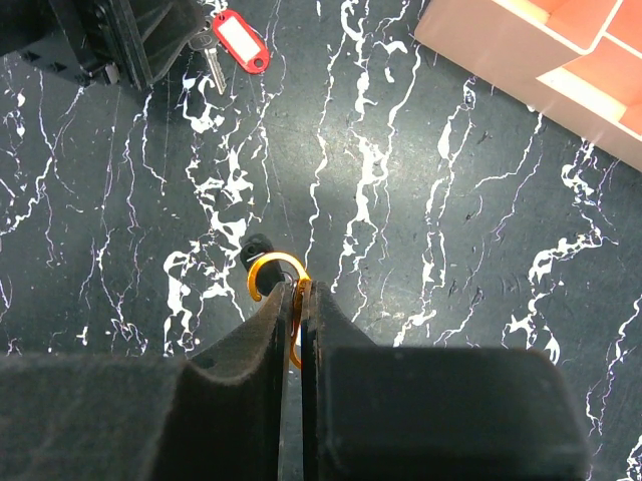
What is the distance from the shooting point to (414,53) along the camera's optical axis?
28.6cm

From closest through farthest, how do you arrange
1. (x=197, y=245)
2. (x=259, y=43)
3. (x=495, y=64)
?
1. (x=495, y=64)
2. (x=259, y=43)
3. (x=197, y=245)

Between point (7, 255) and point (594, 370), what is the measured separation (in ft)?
1.59

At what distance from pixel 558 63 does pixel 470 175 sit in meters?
0.10

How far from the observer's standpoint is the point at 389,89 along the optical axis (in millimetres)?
290

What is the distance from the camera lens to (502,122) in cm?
29.5

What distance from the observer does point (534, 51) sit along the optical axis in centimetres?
22.4

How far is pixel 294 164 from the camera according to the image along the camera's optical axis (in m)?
0.30

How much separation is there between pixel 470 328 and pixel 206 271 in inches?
8.55

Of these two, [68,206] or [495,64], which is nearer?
[495,64]

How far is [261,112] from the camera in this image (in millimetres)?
291

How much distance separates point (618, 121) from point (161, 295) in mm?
367

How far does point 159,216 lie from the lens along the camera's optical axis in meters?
0.30

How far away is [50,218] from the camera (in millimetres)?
301

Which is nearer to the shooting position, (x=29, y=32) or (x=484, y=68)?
(x=29, y=32)

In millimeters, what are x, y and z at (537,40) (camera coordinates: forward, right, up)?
(213, 117, 111)

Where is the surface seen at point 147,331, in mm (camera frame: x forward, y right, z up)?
(316, -140, -70)
